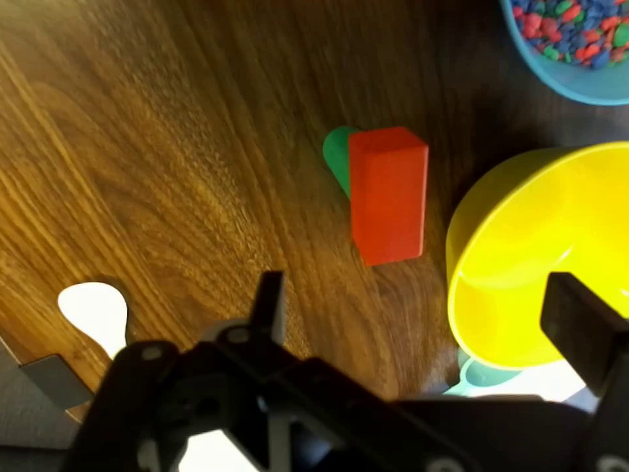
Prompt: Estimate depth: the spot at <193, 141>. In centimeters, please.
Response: 28.3 centimeters

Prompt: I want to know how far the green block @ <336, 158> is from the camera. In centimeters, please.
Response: 27.9 centimeters

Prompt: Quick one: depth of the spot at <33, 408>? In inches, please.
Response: 55.2 inches

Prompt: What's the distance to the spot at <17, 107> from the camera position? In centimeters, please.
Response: 25.3 centimeters

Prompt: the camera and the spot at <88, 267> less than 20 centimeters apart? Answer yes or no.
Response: no

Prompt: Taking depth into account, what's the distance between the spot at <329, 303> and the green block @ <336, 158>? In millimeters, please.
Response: 137 millimeters

